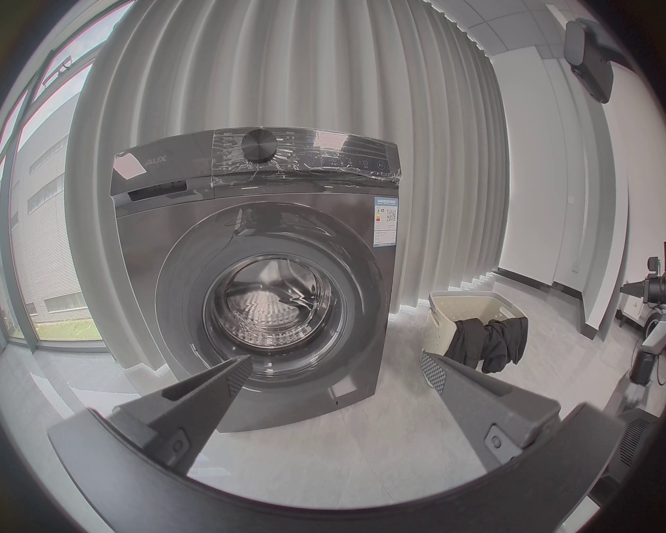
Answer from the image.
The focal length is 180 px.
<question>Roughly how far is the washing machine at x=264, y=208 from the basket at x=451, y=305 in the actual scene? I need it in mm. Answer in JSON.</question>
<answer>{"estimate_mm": 836}</answer>
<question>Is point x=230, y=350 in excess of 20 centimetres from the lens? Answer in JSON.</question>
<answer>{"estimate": true}</answer>
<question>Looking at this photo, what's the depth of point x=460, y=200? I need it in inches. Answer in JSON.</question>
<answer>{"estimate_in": 43.4}</answer>
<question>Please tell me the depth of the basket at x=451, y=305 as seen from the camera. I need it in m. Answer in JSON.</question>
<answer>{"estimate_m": 0.722}</answer>
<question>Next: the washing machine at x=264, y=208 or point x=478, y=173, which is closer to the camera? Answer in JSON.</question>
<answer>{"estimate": "washing machine at x=264, y=208"}</answer>
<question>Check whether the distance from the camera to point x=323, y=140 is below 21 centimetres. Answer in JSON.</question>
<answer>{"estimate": false}</answer>
